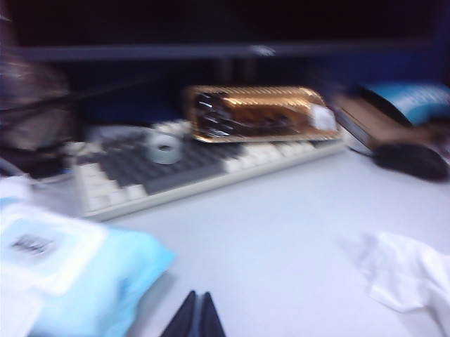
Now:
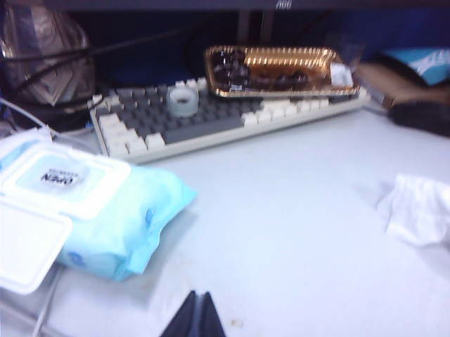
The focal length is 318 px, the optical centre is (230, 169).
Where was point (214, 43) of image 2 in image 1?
[198, 83]
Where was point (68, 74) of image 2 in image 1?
[48, 121]
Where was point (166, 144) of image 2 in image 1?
[147, 194]
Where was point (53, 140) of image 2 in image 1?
[32, 188]
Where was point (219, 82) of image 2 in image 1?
[203, 127]
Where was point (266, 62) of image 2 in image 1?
[249, 104]
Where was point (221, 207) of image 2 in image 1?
[202, 266]
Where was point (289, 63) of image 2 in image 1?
[272, 105]
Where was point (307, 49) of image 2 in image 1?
[290, 90]
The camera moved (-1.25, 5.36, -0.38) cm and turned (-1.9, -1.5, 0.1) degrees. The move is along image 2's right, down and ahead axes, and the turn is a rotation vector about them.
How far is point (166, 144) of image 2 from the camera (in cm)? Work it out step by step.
In image 1: (147, 194)
Lens distortion: small
Without the rotation = (147, 194) rotated by (1.9, 1.5, -0.1) degrees = (156, 183)
Disparity in y = 183 - 144 = 39 px
Pixels from centre = 183 - 169 = 14 px
Depth = (focal length * move down - pixels from centre * move ahead) / disparity = (318 * 5.36 - 14 * (-0.38)) / 39 = (1704.48 - (-5.32)) / 39 = 1709.8 / 39 = 43.8 cm
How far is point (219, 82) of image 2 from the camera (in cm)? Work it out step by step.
In image 1: (203, 127)
Lens distortion: small
Without the rotation = (203, 127) rotated by (1.9, 1.5, -0.1) degrees = (211, 116)
Disparity in y = 116 - 82 = 34 px
Pixels from centre = 116 - 169 = -53 px
Depth = (focal length * move down - pixels from centre * move ahead) / disparity = (318 * 5.36 - (-53) * (-0.38)) / 34 = (1704.48 - 20.14) / 34 = 1684.34 / 34 = 49.5 cm
